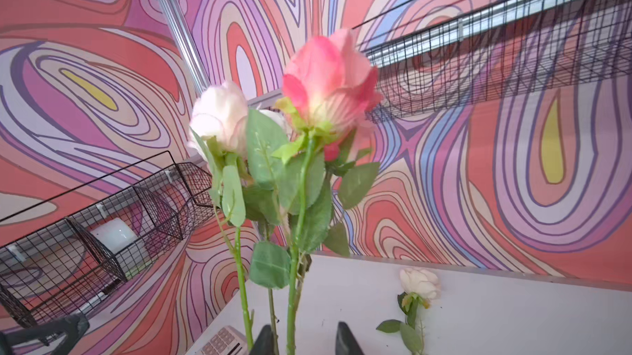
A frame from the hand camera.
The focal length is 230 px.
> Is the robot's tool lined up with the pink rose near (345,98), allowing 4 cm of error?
no
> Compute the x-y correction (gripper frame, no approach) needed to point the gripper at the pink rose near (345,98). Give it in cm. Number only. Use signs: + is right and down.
3, -8
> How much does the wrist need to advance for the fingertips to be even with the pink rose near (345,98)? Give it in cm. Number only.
7
